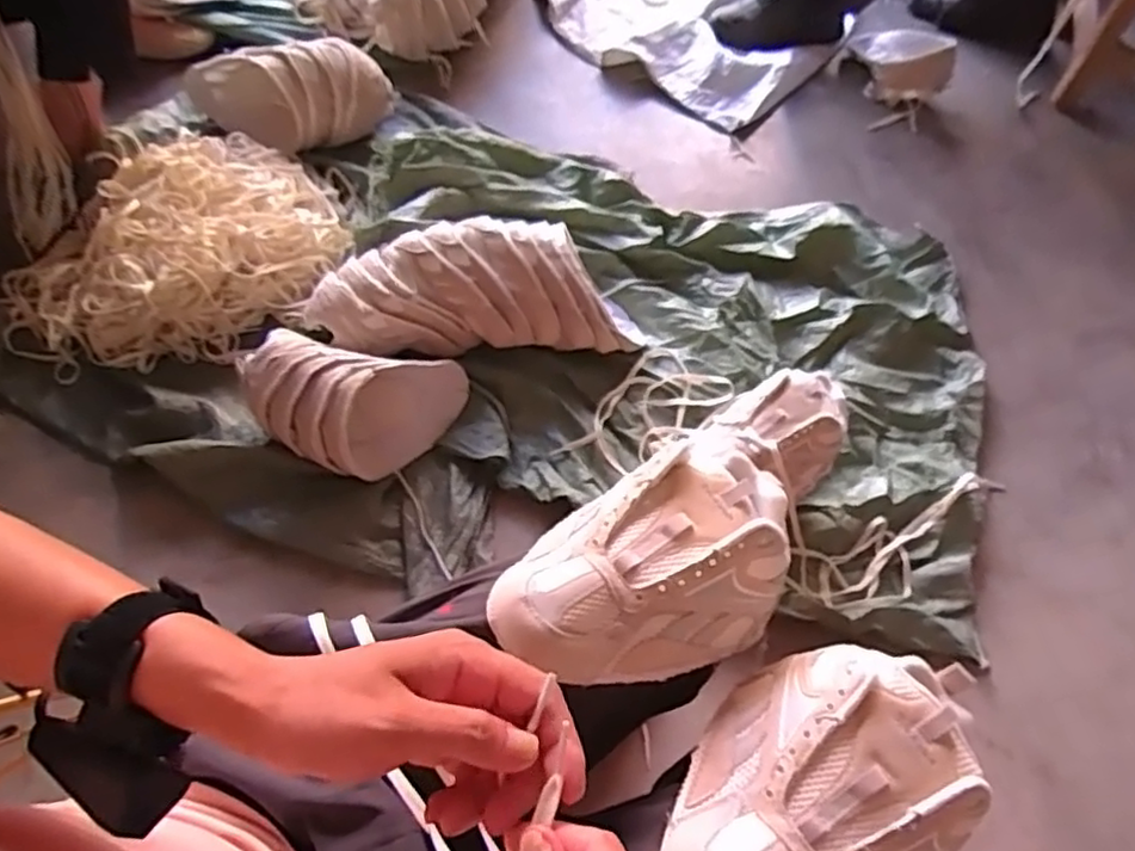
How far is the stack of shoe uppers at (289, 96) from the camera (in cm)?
123.0
